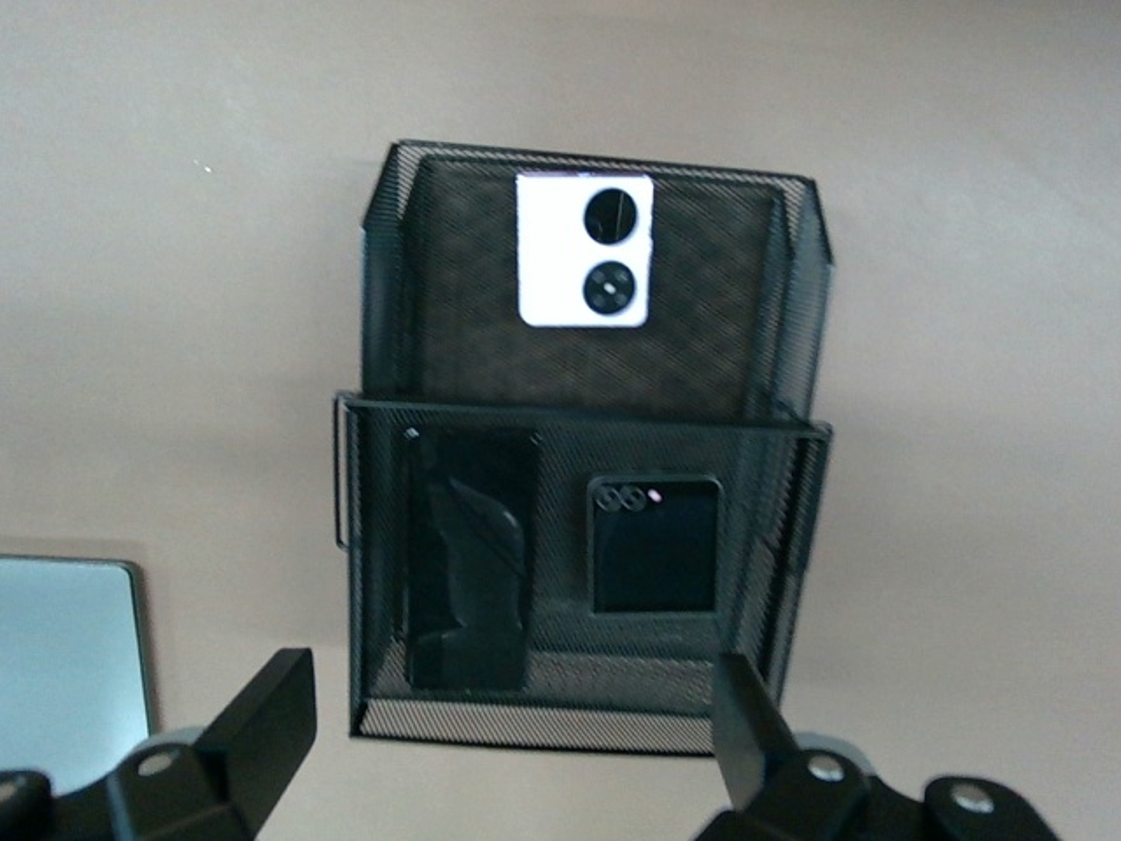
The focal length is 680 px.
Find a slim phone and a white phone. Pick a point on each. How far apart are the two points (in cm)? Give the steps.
Slim phone: at (472, 558), depth ≈ 37.9 cm
White phone: at (585, 251), depth ≈ 38.4 cm
Difference across the image ≈ 18.4 cm
Depth difference = 38.4 - 37.9 = 0.5 cm
Straight-line distance = sqrt(difference across the image^2 + depth difference^2) = sqrt(18.4^2 + 0.5^2) = 18.4 cm
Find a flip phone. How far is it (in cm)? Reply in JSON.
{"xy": [654, 545], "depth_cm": 36.8}
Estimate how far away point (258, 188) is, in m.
0.46
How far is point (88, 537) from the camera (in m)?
0.52
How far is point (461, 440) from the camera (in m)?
0.36
